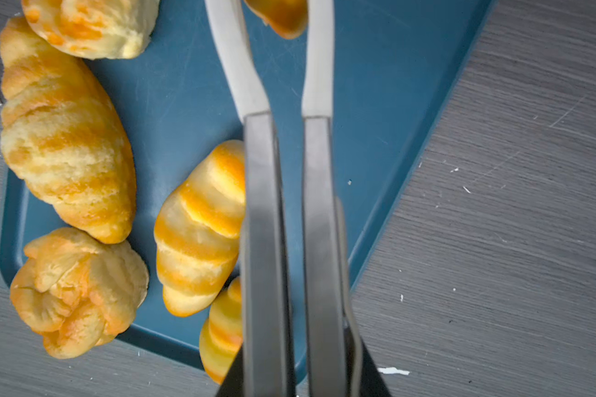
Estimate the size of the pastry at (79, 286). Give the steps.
Real size ≈ 8.1 cm
Endpoints: (40, 237), (117, 334)
Apparent size = √((117 - 40)² + (334 - 237)²) = 124 px
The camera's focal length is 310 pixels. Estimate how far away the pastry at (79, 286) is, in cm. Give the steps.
Distance = focal length · real size / apparent size = 310 · 8.1 / 124 = 20.2 cm
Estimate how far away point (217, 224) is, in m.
0.201
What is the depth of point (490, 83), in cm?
21.1
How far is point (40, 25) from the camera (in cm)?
16.3
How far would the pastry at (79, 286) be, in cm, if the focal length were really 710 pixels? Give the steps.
Distance = focal length · real size / apparent size = 710 · 8.1 / 124 = 46.4 cm
